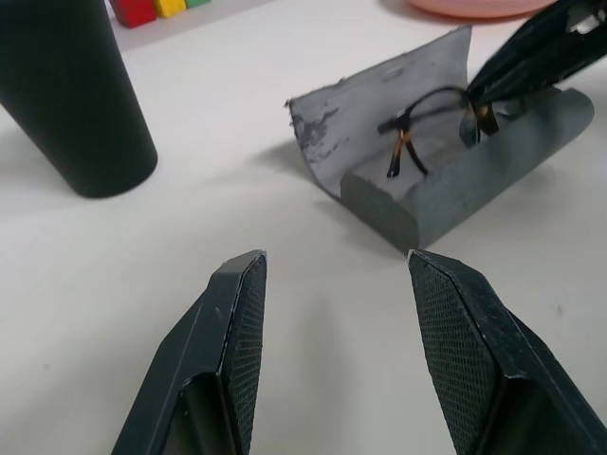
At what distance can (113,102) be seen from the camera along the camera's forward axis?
0.210 m

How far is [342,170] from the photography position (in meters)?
0.228

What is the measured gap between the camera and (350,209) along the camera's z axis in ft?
0.678

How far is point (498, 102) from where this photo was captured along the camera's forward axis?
0.221m

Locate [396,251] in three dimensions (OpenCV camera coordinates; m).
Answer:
(0.046, 0.011, 0.184)

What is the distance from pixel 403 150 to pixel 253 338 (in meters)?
0.185

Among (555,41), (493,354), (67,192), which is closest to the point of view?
(493,354)

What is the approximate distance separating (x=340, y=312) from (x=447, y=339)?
0.084 metres

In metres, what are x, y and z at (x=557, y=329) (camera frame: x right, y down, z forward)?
(0.101, 0.040, 0.147)

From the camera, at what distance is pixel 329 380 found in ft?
0.443

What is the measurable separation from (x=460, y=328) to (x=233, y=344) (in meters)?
0.042

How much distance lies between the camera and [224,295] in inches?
2.88

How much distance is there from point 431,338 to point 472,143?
0.571 feet

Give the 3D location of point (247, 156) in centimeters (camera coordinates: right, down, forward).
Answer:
(-3.7, -4.8, 24.8)

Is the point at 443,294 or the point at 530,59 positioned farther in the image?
the point at 530,59

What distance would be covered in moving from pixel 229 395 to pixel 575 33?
8.58 inches

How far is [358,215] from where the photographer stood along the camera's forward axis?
20.2cm

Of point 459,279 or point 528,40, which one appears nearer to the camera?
point 459,279

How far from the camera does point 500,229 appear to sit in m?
0.187

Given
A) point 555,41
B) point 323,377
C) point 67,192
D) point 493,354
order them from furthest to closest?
point 67,192, point 555,41, point 323,377, point 493,354

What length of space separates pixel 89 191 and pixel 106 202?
0.013 m

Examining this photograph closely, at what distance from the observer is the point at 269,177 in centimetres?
23.1
